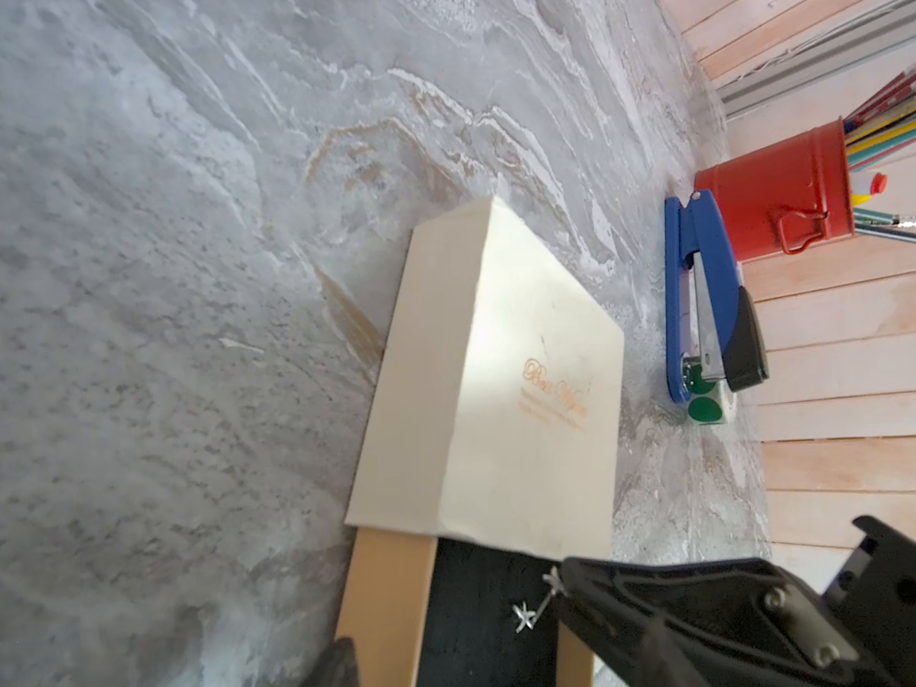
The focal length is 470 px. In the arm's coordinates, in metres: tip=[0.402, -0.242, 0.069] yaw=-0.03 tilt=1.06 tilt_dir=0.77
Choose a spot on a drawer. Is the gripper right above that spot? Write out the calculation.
Drawer: at (389, 644)
Spot straight below the gripper: (421, 629)
Gap right in the image: about -0.006 m
Gap up in the image: about -0.002 m
Image right, in the arm's axes = (cos(yaw), sin(yaw)) = (cos(-0.03), sin(-0.03)) = (1.000, -0.030)
Image up, in the arm's axes = (-sin(yaw), cos(yaw)) = (0.030, 1.000)
Move = gap right * image right + gap up * image up = -0.006 * (1.000, -0.030) + (-0.002) * (0.030, 1.000) = (-0.006, -0.002) m
New position = tip + move = (0.402, -0.242) + (-0.006, -0.002) = (0.396, -0.244) m
Distance to move = sqrt((-0.006)^2 + (-0.002)^2) = 0.006 m
Lined up (within 0.02 m)? 0.006 < 0.02, so yes
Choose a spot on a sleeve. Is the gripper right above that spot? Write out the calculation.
Sleeve: at (492, 393)
Spot straight below the gripper: (421, 629)
Gap right in the image: about 0.015 m
Gap up in the image: about 0.054 m
Image right, in the arm's axes = (cos(yaw), sin(yaw)) = (cos(-0.03), sin(-0.03)) = (1.000, -0.030)
Image up, in the arm's axes = (-sin(yaw), cos(yaw)) = (0.030, 1.000)
Move = gap right * image right + gap up * image up = 0.015 * (1.000, -0.030) + 0.054 * (0.030, 1.000) = (0.017, 0.054) m
New position = tip + move = (0.402, -0.242) + (0.017, 0.054) = (0.419, -0.188) m
Distance to move = sqrt(0.017^2 + 0.054^2) = 0.057 m
Lined up (within 0.02 m)? 0.057 >= 0.02, so no
